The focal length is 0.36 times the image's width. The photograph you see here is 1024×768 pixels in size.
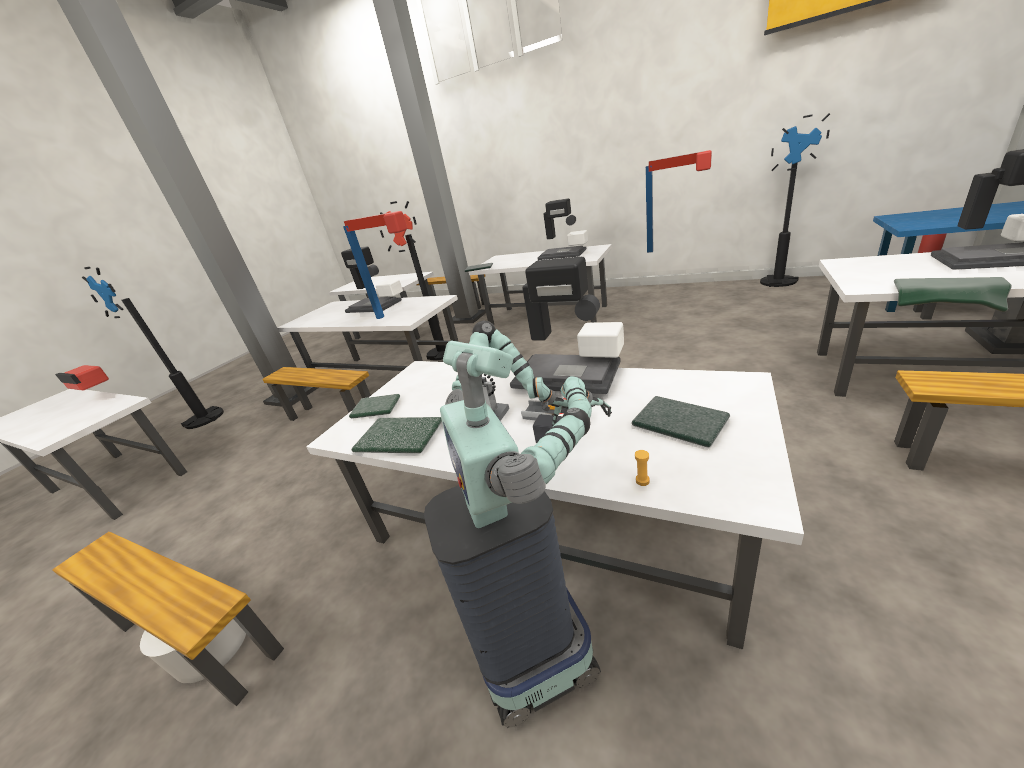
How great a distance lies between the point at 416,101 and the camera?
466.9cm

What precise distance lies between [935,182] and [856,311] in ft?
10.637

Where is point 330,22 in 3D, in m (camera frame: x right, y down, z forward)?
(-2.684, -5.346, 5.899)

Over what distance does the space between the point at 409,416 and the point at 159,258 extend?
19.078ft

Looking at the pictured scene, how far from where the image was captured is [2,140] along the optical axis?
4293 mm

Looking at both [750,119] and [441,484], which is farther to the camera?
[750,119]

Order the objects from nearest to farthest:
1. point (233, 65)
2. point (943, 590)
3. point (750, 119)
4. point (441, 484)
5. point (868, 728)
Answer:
1. point (868, 728)
2. point (943, 590)
3. point (441, 484)
4. point (750, 119)
5. point (233, 65)

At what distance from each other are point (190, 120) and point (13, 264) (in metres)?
3.001

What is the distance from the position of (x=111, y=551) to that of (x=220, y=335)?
511.9 centimetres

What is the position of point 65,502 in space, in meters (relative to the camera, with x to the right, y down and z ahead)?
(-4.038, 1.072, 3.607)

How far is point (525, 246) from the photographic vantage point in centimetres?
645.1

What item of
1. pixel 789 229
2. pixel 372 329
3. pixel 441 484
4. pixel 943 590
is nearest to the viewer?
pixel 943 590

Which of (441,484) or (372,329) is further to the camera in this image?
(372,329)

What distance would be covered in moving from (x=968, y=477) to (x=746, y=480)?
1.825 m

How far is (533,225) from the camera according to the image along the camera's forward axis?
6.226 meters

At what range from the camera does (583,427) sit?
1176mm

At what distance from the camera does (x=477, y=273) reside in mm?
5200

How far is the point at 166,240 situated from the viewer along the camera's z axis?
18.468 feet

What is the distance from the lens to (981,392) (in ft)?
6.570

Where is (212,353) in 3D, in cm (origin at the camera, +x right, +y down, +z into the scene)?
(-467.6, -47.6, 622.7)

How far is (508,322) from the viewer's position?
18.434 ft

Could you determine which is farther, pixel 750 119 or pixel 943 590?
pixel 750 119

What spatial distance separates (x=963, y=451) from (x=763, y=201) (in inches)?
147.74
